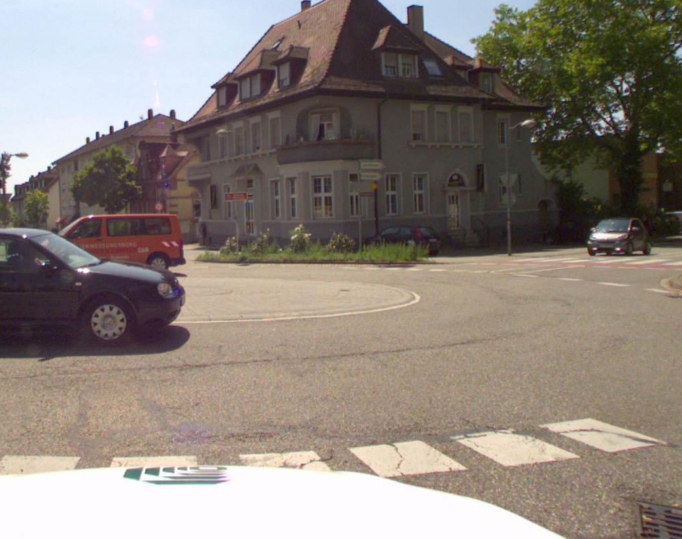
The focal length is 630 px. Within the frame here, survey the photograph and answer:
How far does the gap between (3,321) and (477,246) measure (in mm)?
33300

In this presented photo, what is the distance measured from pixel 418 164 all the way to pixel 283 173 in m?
7.63

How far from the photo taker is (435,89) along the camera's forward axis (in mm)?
36898

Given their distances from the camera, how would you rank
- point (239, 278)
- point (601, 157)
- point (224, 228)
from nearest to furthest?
point (239, 278)
point (224, 228)
point (601, 157)

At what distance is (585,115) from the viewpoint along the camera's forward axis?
45471 mm

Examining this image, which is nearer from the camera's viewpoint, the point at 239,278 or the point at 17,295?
the point at 17,295

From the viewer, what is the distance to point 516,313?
11096 mm

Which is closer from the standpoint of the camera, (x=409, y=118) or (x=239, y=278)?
(x=239, y=278)

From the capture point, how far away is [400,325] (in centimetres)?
939

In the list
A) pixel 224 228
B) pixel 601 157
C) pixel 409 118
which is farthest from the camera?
pixel 601 157

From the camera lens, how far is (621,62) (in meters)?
41.4

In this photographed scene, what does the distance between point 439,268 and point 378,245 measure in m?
4.50

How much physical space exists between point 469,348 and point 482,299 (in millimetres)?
5212

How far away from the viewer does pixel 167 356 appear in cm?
676

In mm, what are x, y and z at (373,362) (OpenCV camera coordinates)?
(248, 932, 6914)

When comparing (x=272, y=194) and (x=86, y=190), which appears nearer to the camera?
(x=272, y=194)

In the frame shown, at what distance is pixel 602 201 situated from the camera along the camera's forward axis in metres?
54.1

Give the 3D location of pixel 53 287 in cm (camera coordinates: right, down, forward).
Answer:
(-342, 24, 703)

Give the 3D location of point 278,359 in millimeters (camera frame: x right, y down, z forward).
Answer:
(-721, 948, 6949)

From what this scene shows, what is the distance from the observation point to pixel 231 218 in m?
40.9

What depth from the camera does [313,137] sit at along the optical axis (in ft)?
113

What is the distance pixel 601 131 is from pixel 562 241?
1206 centimetres

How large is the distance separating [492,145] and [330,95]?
13.8m
